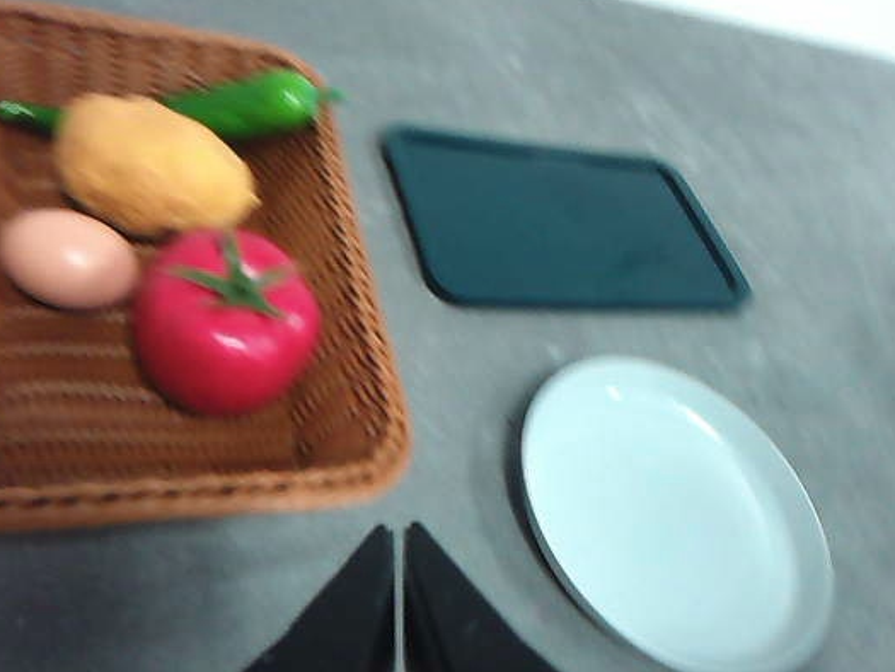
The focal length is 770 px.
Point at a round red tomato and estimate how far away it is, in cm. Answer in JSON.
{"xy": [225, 319], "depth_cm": 31.0}
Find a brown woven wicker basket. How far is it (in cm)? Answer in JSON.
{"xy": [355, 398], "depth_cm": 34.7}
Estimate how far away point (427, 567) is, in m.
0.105
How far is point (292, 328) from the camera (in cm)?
32.3
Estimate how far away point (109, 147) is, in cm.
36.1
